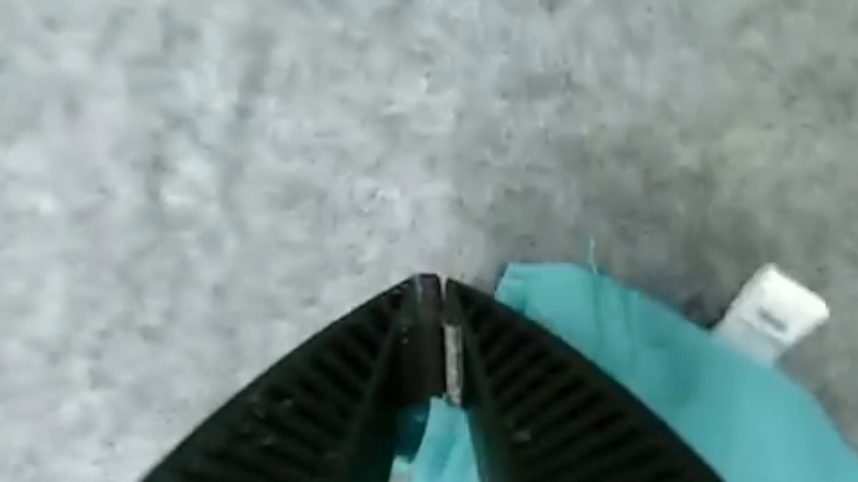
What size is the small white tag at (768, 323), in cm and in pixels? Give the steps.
Real size: about 1.5 cm
Opposite edges: (747, 353), (800, 283)
Apparent size = sqrt((800 - 747)^2 + (353 - 283)^2) = 88 px
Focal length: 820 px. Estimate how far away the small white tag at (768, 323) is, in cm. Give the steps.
Depth = focal length * real size / apparent size = 820 * 1.5 / 88 = 14.0 cm
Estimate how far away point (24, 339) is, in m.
0.143
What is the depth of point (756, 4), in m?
0.125
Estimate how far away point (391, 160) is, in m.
0.133
